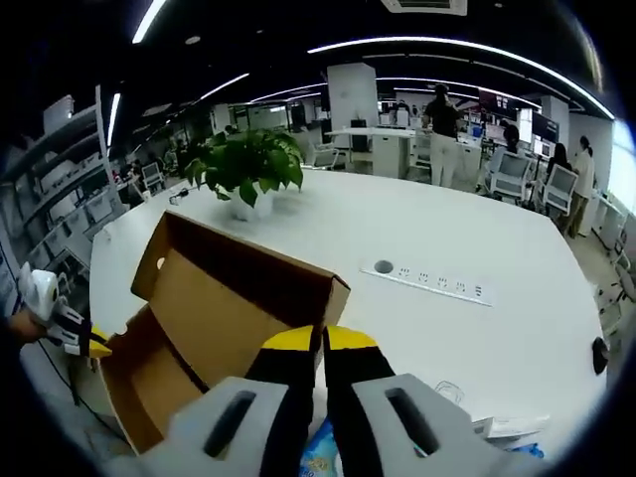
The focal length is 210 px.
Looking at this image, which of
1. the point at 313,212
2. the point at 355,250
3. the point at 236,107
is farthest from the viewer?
the point at 236,107

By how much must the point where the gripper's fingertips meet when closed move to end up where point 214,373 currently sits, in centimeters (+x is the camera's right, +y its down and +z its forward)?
(-11.7, 8.4, 2.9)

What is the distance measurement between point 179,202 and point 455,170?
2928 mm

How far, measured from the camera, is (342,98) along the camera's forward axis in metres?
4.576

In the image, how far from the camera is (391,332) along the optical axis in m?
0.289

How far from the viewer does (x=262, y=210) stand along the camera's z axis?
65.6cm

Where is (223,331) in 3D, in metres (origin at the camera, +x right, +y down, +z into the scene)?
(-0.096, 0.097, 0.178)

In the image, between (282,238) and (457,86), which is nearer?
(282,238)

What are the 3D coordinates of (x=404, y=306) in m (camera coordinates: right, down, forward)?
(0.148, 0.124, 0.327)

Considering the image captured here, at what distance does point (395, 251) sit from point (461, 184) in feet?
8.623

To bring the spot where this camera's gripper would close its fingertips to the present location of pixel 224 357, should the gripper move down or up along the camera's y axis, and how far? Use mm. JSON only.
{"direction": "down", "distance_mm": 63}

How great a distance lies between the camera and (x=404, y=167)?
293.5 cm

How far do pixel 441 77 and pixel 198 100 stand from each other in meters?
6.766

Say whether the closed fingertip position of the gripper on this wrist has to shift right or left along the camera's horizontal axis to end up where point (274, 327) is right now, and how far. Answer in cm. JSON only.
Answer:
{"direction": "left", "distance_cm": 4.9}

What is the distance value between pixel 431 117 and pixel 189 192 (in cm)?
260.2

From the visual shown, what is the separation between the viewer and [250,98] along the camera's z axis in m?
4.975

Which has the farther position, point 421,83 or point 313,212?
point 421,83

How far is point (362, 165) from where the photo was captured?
3.862 m

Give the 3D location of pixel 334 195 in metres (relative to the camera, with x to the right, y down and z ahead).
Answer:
(0.055, -0.146, 0.760)

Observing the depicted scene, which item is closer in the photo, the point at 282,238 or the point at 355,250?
the point at 355,250

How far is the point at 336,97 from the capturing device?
4.612 meters

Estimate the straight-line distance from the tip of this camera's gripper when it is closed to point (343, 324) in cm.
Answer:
21.0

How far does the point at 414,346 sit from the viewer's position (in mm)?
261

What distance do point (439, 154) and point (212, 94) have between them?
6.009 m

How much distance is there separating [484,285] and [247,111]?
6550 millimetres

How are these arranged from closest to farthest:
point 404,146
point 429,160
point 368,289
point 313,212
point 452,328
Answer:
point 452,328, point 368,289, point 313,212, point 429,160, point 404,146

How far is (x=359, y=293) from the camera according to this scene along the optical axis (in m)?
0.368
